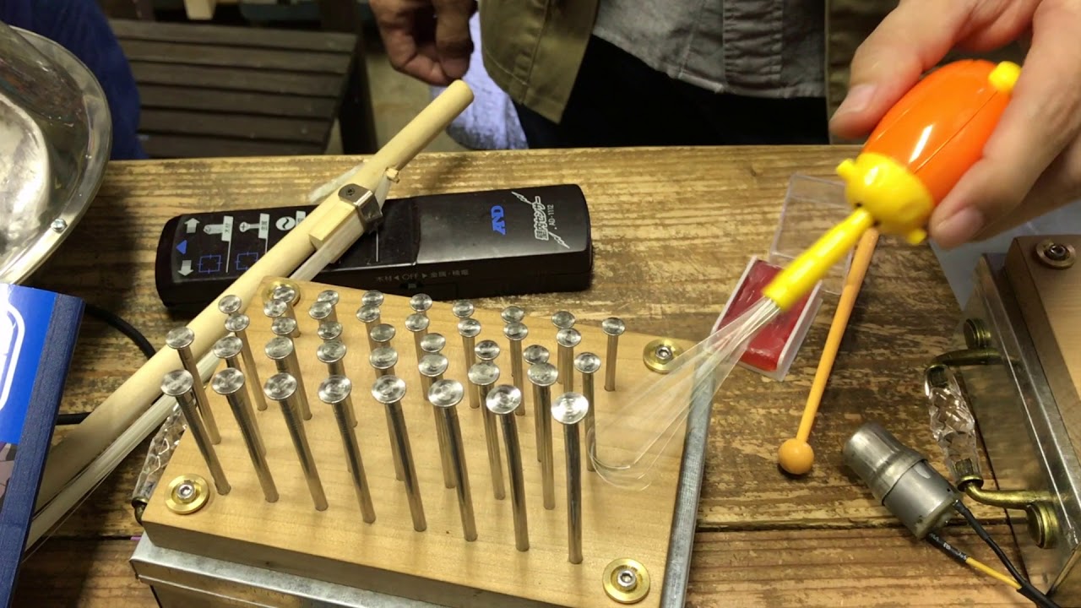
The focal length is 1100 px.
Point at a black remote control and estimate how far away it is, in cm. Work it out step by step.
Position in the image: (401, 247)
Edges: (158, 260), (589, 237)
Size in the image = √((589 − 158)² + (260 − 237)²) = 432 px
Real size ≈ 22.1 cm
Distance from the camera = focal length × real size / size in the image = 1100 × 22.1 / 432 = 56.3 cm
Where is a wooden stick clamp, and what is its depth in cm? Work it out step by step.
Position in the image: (243, 289)
Edges: (35, 507), (467, 88)
Size in the image = √((467 − 35)² + (507 − 88)²) = 602 px
Real size ≈ 28.7 cm
Distance from the camera = focal length × real size / size in the image = 1100 × 28.7 / 602 = 52.4 cm
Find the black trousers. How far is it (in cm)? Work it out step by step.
Position in the image: (667, 111)
Edges: (516, 104), (827, 122)
Size in the image = √((827 − 516)² + (122 − 104)²) = 312 px
Real size ≈ 21.1 cm
Distance from the camera = focal length × real size / size in the image = 1100 × 21.1 / 312 = 74.4 cm
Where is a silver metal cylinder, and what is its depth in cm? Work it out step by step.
Position in the image: (571, 445)
Edges: (571, 393), (575, 561)
Size in the image = √((575 − 571)² + (561 − 393)²) = 168 px
Real size ≈ 6.0 cm
Distance from the camera = focal length × real size / size in the image = 1100 × 6.0 / 168 = 39.3 cm
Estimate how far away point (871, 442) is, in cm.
47.9
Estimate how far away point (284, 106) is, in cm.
101.6
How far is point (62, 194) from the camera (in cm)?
52.1
